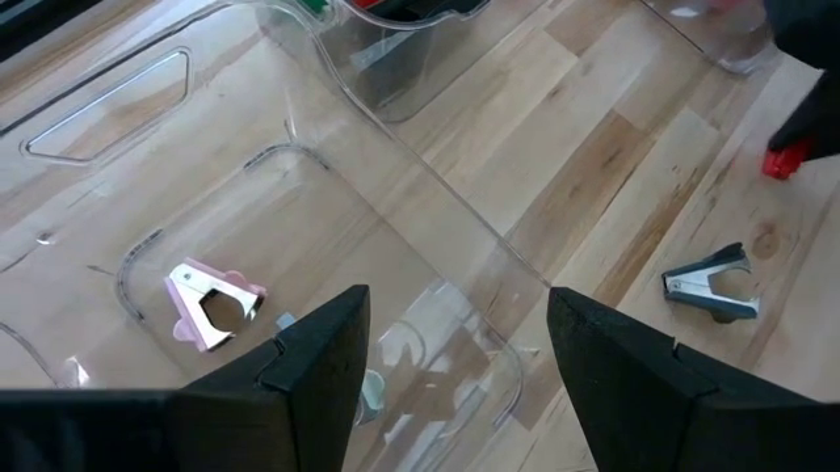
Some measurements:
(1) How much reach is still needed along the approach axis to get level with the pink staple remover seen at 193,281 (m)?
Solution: 0.124m
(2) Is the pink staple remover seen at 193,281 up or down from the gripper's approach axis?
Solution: down
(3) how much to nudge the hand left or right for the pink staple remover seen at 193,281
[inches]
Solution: left: 5.6in
